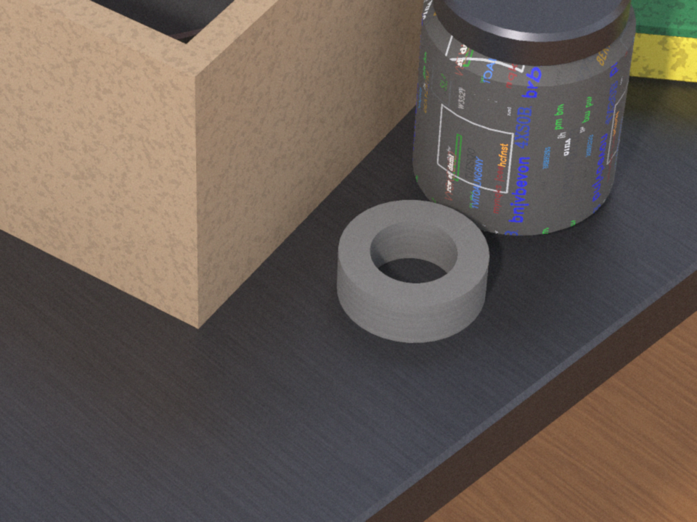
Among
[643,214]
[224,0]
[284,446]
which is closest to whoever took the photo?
[284,446]

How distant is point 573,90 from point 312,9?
9.7cm

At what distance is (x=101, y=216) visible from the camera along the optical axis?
912 mm

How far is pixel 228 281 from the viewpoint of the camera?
0.93 metres

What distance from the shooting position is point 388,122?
99.3cm

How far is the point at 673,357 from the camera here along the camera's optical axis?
6.328 ft

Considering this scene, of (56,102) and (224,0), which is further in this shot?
(224,0)

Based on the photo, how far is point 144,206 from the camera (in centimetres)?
89.3

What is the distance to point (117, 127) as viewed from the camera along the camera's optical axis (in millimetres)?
875

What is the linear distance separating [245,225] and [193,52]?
9.4 cm

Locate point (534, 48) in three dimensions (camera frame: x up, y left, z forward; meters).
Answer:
(0.074, -0.065, 0.890)

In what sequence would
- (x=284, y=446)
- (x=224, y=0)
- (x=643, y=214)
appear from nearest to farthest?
(x=284, y=446) → (x=643, y=214) → (x=224, y=0)

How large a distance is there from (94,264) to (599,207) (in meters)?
0.19

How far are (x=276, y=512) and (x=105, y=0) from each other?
27.2 centimetres

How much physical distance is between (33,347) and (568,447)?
0.99 m

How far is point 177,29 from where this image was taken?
1027 millimetres

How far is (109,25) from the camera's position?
2.796 feet

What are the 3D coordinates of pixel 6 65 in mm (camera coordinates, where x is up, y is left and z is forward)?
(68, 119, 889)

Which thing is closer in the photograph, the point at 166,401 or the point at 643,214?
the point at 166,401

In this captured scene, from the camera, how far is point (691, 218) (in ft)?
3.18

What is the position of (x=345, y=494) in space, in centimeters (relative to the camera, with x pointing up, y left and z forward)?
(-7.9, 0.1, 86.7)

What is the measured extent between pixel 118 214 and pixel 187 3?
161 mm

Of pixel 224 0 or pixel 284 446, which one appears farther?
pixel 224 0
